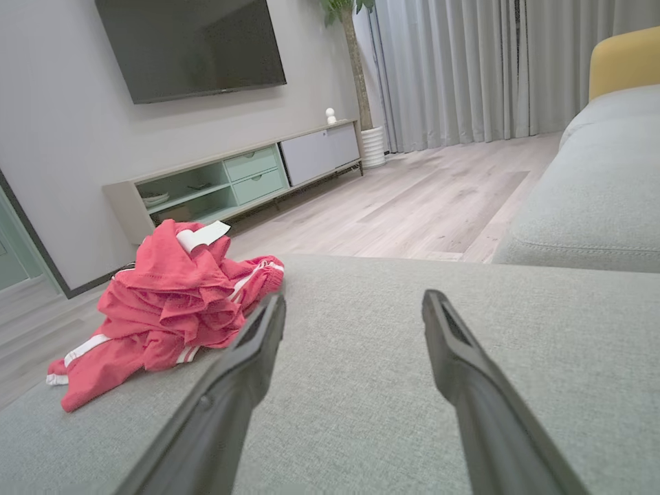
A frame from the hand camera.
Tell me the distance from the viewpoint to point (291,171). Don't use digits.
two hundred fifty centimetres
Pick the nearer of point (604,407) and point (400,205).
point (604,407)
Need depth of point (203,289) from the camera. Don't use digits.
thirty-three centimetres
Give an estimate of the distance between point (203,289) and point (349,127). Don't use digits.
two hundred eighty-six centimetres
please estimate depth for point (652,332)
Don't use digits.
twenty-two centimetres
